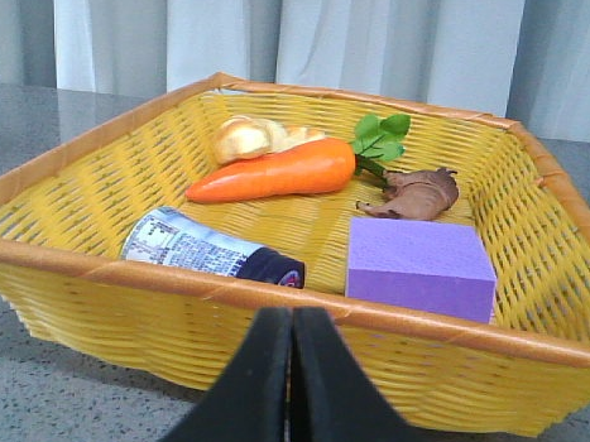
From this vantage point, how far off is the point at column 523, row 78? Answer in a sentence.
The point at column 523, row 78 sits about 29.3 in away.
depth from camera for the point at column 145, row 9
Answer in a sentence.
I'd estimate 29.1 in.
is the point at column 185, row 196 closer than 39 in to the camera
yep
Could you estimate how far the point at column 336, row 10 is from the camera? Answer in a sentence.
The depth is 27.3 in.
Camera distance of the point at column 576, row 118? Tell me briefly.
28.9 in, roughly.
How far back from the lens is the point at column 484, row 432? Tell me briefly.
Somewhere near 11.0 in.
What's the distance from my viewpoint to the point at column 187, row 68? Tell me briefly.
29.1 in from the camera.
Between the point at column 484, row 432 and the point at column 523, row 78, what's the distance? Answer in a sentence.
I'd say 22.2 in.
